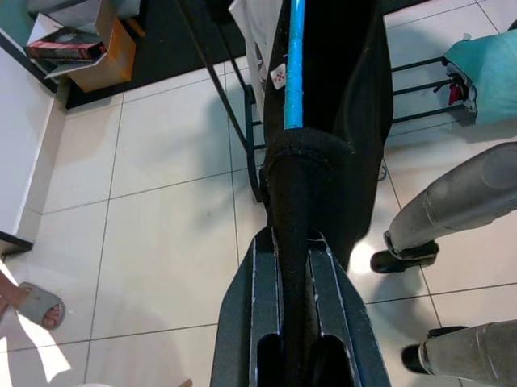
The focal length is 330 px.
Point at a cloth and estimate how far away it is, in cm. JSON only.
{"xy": [487, 60], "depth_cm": 88.6}
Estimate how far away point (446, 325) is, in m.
0.79
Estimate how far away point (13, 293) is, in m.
1.10
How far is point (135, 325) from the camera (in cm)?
98.9
